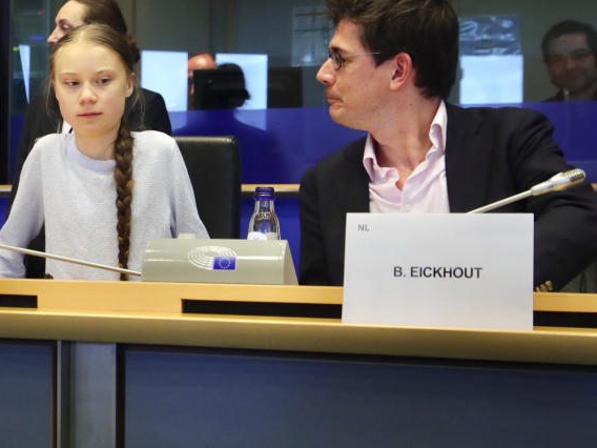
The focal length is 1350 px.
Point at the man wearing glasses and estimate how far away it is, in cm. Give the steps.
Position in the image: (430, 139)
Opposite edges: (329, 55), (581, 269)
Size in pixels = sqrt((581 - 329)^2 + (269 - 55)^2) = 331 px
Physical size: about 51.6 cm
Distance = focal length * physical size / size in pixels = 1350 * 51.6 / 331 = 210.5 cm
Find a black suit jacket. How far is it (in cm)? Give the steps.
Position in the image: (472, 183)
Opposite edges: (302, 202), (592, 189)
Size in pixels = sqrt((592 - 302)^2 + (202 - 189)^2) = 290 px
Physical size: about 44.8 cm
Distance = focal length * physical size / size in pixels = 1350 * 44.8 / 290 = 208.6 cm
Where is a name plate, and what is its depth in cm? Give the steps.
Position in the image: (438, 270)
Opposite edges: (346, 268), (531, 272)
Size in pixels = sqrt((531 - 346)^2 + (272 - 268)^2) = 185 px
Physical size: about 19.9 cm
Distance = focal length * physical size / size in pixels = 1350 * 19.9 / 185 = 145.2 cm
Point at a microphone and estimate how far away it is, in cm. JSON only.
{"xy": [53, 257], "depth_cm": 163.0}
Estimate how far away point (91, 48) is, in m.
2.254
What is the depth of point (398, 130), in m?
2.132
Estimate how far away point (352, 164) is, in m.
2.183
